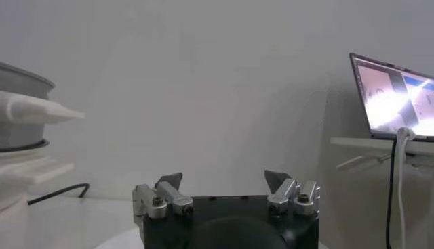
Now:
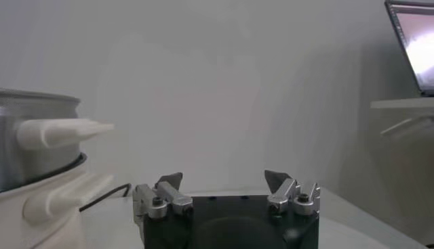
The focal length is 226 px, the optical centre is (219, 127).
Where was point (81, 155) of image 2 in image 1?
[42, 141]
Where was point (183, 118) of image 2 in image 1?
[156, 126]
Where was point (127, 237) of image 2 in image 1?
[73, 237]
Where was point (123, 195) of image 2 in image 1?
[80, 196]
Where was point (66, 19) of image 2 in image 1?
[55, 11]
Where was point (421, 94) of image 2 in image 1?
[371, 136]
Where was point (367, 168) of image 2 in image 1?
[323, 199]
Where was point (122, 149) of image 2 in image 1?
[87, 147]
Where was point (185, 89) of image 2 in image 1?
[163, 99]
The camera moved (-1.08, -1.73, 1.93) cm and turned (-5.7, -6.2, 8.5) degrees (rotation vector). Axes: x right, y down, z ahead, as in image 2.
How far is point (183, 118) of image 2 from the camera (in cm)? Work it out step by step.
Same point in image 1: (156, 126)
Lens distortion: small
With the camera's turn undone = (156, 126) rotated by (5.7, 6.2, -8.5) degrees = (180, 111)
Parallax in y = 111 - 118 = -7 px, too small to triangulate
Depth by eye ≈ 56.3 cm
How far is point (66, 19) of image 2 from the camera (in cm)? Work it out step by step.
Same point in image 1: (55, 11)
Lens distortion: small
With the camera's turn undone = (55, 11) rotated by (5.7, 6.2, -8.5) degrees = (67, 15)
Parallax in y = 15 - 19 = -4 px, too small to triangulate
Depth by eye ≈ 49.1 cm
